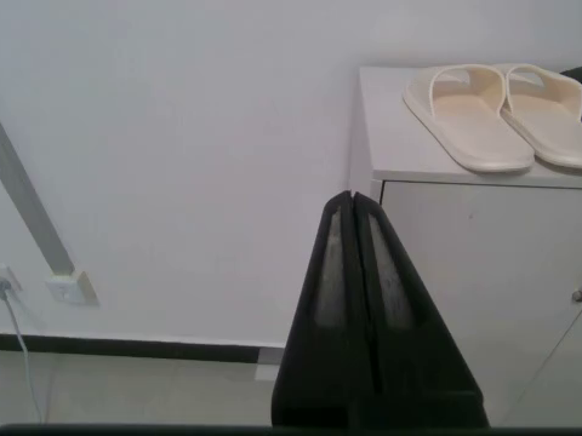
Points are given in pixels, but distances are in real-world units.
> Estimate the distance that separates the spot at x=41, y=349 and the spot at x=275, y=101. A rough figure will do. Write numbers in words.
Seventy-eight centimetres
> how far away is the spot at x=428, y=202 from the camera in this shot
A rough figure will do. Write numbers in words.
Thirty centimetres
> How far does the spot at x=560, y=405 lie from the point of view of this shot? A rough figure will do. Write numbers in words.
Forty-nine centimetres
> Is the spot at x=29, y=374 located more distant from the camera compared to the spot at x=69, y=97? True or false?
True
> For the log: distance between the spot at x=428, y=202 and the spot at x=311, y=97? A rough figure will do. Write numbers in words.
Twenty-eight centimetres
